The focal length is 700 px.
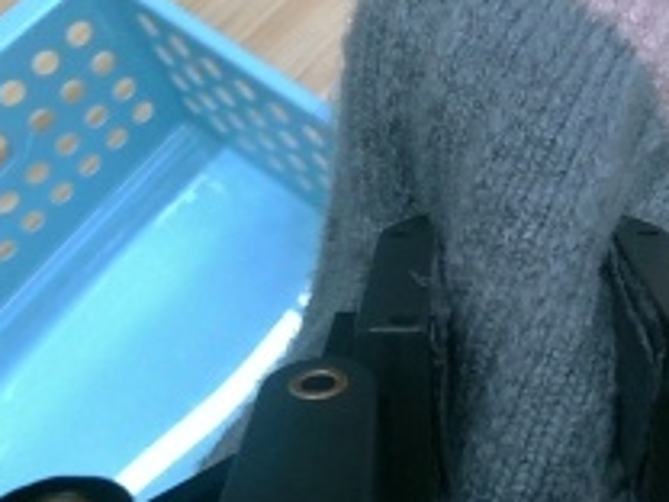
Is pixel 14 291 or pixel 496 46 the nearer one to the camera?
pixel 496 46

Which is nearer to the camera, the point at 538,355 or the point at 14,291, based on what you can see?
the point at 538,355

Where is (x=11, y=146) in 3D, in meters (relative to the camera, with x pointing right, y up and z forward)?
(-0.110, 0.036, 0.271)

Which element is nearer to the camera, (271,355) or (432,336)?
(432,336)

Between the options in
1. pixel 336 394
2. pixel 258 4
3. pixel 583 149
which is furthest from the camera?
pixel 258 4

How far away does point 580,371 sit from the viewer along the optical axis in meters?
0.089

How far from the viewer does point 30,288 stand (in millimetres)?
310

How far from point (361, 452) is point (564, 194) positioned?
1.97 inches

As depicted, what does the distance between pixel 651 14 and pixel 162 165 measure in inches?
9.58

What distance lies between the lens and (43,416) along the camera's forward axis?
11.48 inches

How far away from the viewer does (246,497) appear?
2.40 inches

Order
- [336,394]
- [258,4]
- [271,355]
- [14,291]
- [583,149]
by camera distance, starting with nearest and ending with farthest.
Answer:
[336,394] < [583,149] < [271,355] < [14,291] < [258,4]

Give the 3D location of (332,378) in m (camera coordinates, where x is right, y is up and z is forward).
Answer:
(0.000, -0.014, 0.077)

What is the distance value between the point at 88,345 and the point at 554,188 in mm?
245

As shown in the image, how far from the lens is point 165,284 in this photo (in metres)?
0.304

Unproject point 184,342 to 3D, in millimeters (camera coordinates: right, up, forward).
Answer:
(-58, -37, 293)

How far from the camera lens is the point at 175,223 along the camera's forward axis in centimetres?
31.4

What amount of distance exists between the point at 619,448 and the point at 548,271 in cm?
2.6

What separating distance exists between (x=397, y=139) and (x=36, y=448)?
223 mm

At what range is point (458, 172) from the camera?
10.4 cm

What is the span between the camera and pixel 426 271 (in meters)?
0.093

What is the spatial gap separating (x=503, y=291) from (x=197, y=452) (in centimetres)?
20.9

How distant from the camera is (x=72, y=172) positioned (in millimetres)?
297
